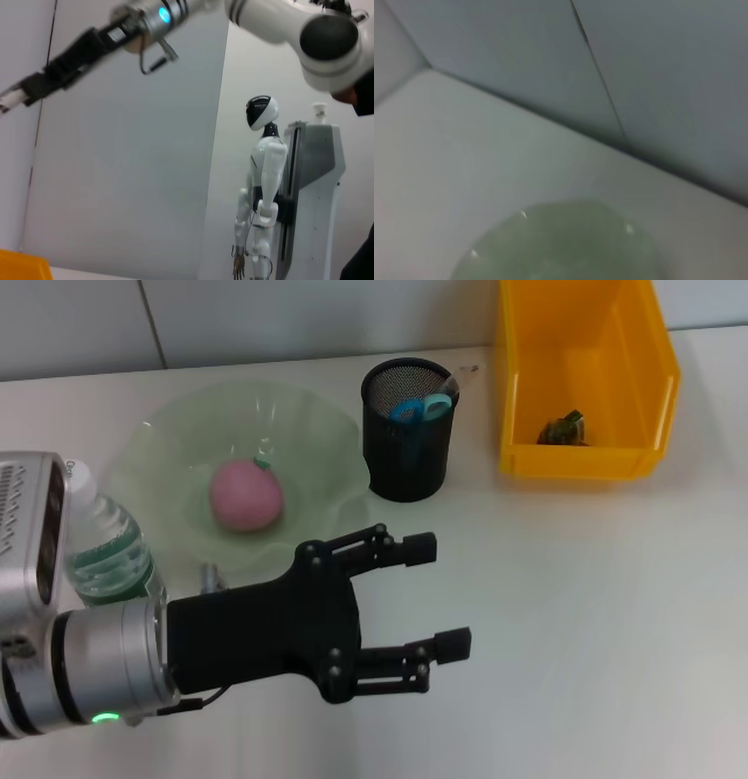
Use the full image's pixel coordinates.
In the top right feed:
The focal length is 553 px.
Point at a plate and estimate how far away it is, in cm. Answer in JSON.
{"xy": [496, 252], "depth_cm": 55.9}
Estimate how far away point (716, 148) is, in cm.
53.7
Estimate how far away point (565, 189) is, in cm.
64.2
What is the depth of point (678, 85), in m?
0.51
